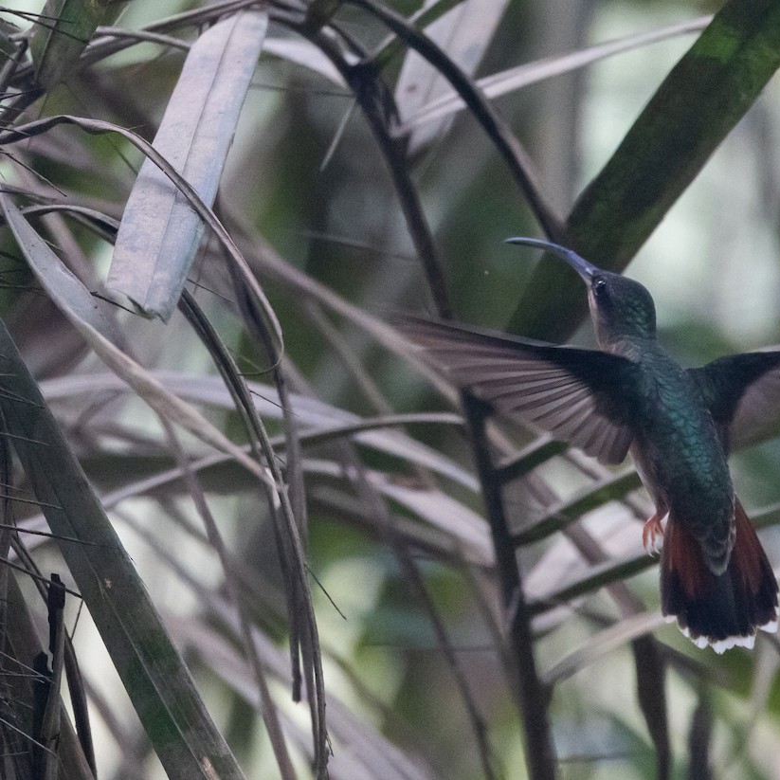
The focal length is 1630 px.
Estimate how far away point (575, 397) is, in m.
0.374
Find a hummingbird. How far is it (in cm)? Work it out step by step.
Location: (654, 436)
Edges: (507, 241), (777, 626)
Size in pixels = √((777 - 507)² + (626 - 241)²) = 470 px
True size ≈ 11.2 cm
Distance = focal length · true size / size in pixels = 1630 · 11.2 / 470 = 38.8 cm
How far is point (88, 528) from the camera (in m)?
0.261
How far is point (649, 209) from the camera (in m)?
0.320
